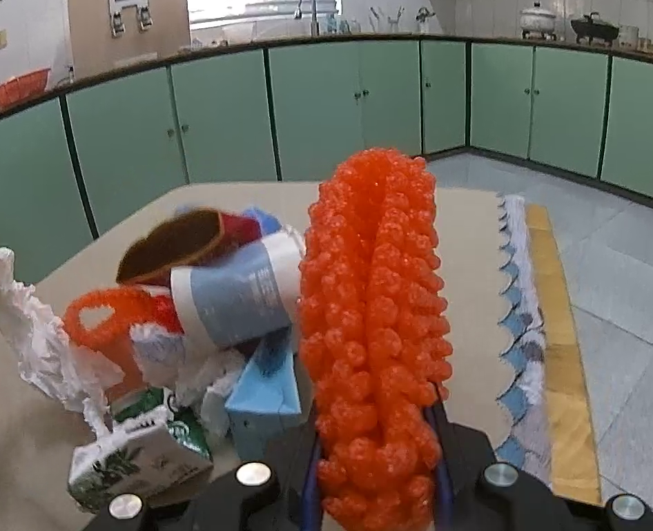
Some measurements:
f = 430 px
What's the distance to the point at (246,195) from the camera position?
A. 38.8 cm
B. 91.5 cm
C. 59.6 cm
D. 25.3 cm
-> C. 59.6 cm
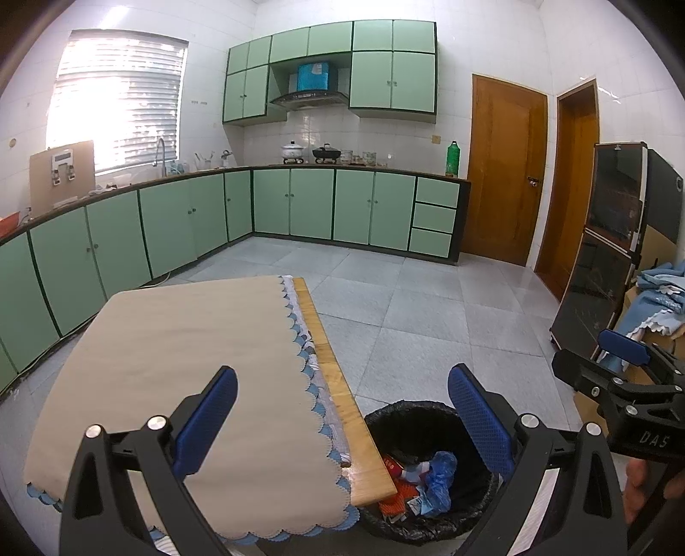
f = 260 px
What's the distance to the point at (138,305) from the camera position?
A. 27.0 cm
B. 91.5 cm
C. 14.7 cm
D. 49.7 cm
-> D. 49.7 cm
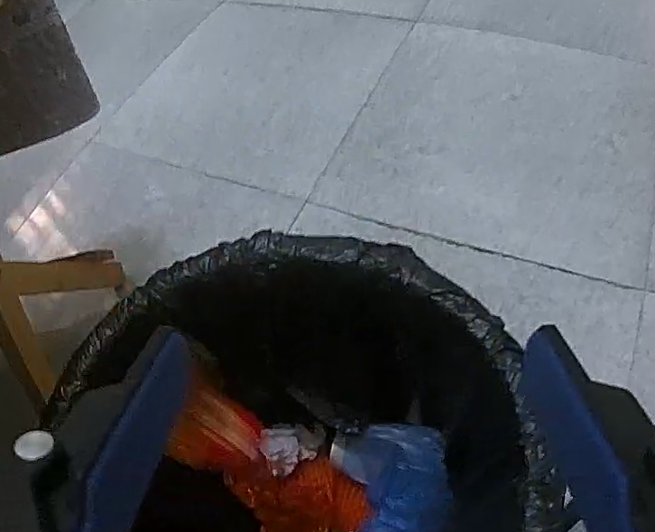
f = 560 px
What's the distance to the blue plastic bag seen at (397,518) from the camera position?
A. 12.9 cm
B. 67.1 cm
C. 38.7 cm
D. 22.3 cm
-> C. 38.7 cm
